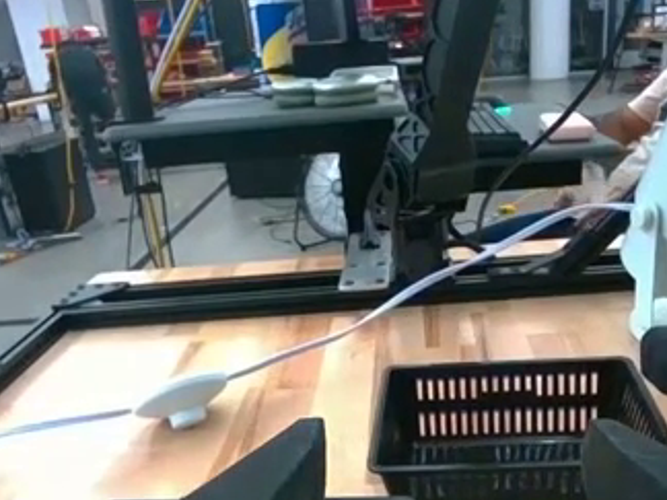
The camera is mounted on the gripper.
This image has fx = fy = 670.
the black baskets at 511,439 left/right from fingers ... 6 cm to the right
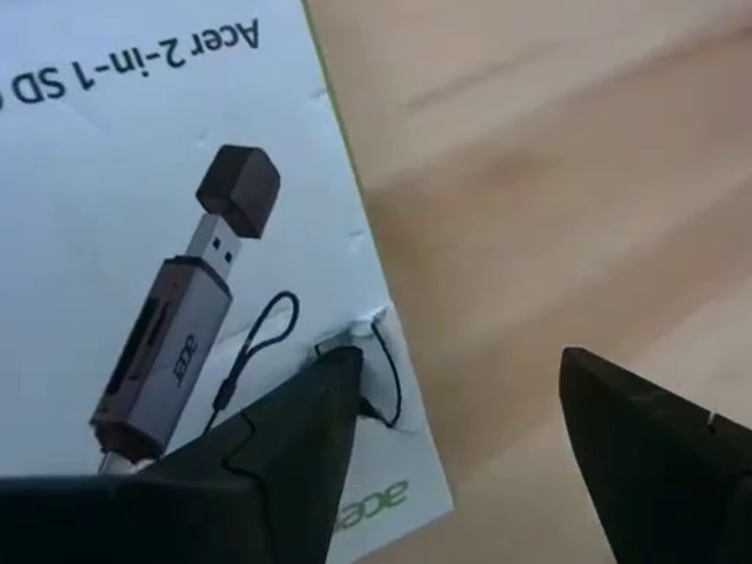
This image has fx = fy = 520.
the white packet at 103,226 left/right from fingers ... 5 cm to the left
